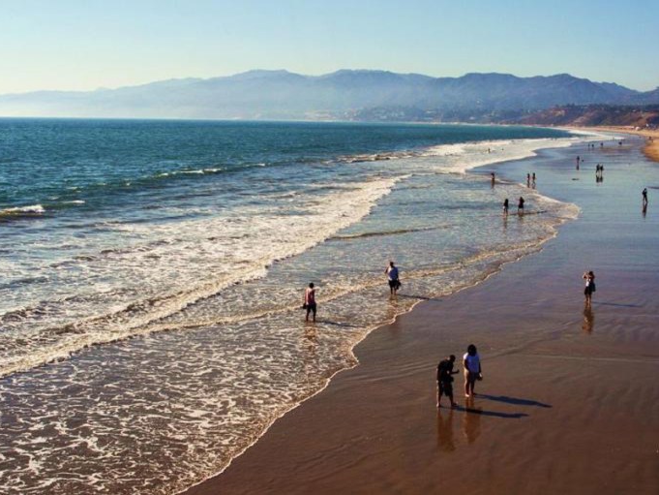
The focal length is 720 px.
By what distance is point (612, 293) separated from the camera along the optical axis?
23.0 meters

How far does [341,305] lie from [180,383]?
24.7 ft

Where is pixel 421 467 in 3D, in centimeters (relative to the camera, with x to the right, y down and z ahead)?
(151, 362, 1183)

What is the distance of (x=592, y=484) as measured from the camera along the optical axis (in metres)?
11.1

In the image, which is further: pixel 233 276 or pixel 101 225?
pixel 101 225

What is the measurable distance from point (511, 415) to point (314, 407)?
387 centimetres

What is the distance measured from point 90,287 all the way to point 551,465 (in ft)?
55.4

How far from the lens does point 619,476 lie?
11374 mm

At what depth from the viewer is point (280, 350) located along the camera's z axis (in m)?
18.2

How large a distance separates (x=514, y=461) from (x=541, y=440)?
100cm

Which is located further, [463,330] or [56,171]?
[56,171]

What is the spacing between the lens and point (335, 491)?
36.5 ft

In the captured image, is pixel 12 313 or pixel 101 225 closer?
pixel 12 313

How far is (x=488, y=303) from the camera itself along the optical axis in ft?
72.1

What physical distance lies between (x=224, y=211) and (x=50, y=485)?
3219cm

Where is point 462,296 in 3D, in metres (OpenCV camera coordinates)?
(4.24, 1.58, 22.95)

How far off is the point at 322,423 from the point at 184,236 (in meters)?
21.5

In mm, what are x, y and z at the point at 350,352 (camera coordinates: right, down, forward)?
(533, 2614, 17980)

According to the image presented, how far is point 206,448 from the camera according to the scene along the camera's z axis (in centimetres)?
1289

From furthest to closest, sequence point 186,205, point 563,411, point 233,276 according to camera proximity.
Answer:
1. point 186,205
2. point 233,276
3. point 563,411

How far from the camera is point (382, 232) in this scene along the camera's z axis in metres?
35.7

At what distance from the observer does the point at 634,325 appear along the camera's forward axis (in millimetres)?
19553

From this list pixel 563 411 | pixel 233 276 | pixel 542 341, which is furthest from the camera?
pixel 233 276
